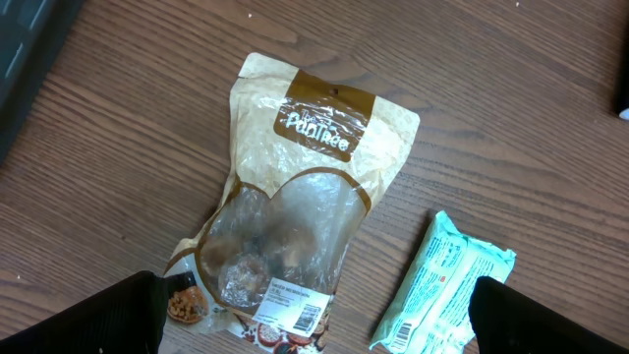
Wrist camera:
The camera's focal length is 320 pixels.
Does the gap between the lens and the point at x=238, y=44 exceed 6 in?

yes

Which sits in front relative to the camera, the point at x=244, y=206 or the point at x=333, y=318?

the point at x=244, y=206

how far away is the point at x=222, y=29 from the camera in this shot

11 in

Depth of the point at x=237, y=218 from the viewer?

9 in

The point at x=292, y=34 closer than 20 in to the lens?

yes

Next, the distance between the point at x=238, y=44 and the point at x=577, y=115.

12 in

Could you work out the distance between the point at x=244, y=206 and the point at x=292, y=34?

6 in

